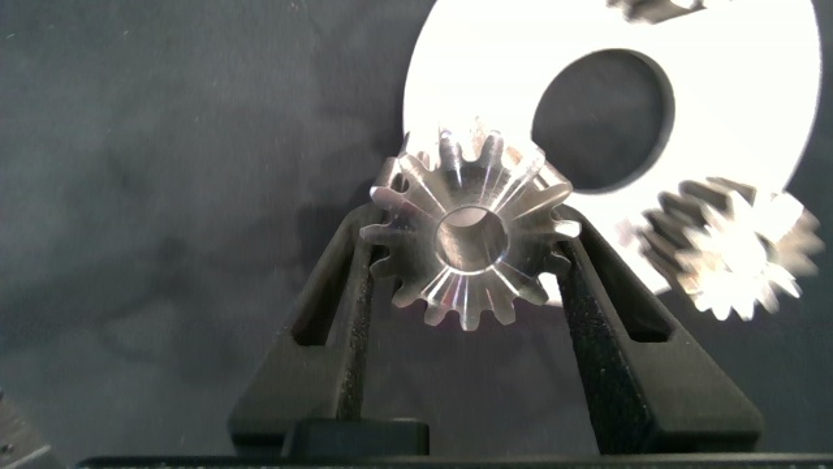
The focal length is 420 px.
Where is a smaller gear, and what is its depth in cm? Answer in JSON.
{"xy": [733, 241], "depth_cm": 12.6}
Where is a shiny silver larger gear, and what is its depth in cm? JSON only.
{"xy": [490, 223], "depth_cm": 10.0}
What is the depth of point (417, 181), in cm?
9.3
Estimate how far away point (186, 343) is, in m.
0.186
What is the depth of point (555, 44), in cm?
13.8
